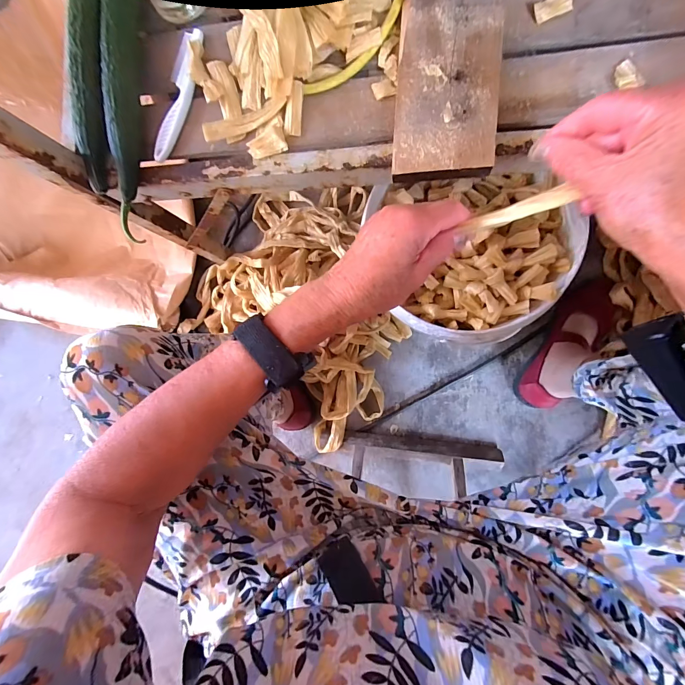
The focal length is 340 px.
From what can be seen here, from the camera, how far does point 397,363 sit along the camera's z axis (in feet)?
2.216

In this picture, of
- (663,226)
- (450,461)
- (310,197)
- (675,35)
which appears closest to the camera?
(663,226)

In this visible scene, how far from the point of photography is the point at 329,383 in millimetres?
679

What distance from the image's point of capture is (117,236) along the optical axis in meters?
0.758

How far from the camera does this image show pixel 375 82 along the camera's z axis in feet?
1.061

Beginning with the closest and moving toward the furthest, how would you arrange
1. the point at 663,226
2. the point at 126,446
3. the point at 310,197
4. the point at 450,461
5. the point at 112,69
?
the point at 663,226 → the point at 126,446 → the point at 112,69 → the point at 450,461 → the point at 310,197

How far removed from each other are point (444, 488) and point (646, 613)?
418mm

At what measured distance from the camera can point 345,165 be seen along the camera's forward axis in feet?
1.077

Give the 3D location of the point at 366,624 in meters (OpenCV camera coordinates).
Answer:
(0.014, 0.166, 0.200)

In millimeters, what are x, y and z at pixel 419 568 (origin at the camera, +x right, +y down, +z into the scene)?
(59, 172, 260)

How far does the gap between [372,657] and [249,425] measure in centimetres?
19.1

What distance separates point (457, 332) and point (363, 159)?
221 mm

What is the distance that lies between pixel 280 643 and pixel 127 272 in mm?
743

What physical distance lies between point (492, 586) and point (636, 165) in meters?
0.282

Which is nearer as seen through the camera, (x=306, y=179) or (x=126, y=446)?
(x=126, y=446)

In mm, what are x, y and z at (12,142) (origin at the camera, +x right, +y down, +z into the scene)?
(-287, -174, 295)

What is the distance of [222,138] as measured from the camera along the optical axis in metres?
0.341

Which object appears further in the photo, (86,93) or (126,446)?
(86,93)

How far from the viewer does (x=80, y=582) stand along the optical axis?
0.539 feet

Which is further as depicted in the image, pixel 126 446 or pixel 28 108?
pixel 28 108

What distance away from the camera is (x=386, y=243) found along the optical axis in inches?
9.07

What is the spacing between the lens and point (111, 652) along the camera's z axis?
0.152 metres

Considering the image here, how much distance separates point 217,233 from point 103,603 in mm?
716
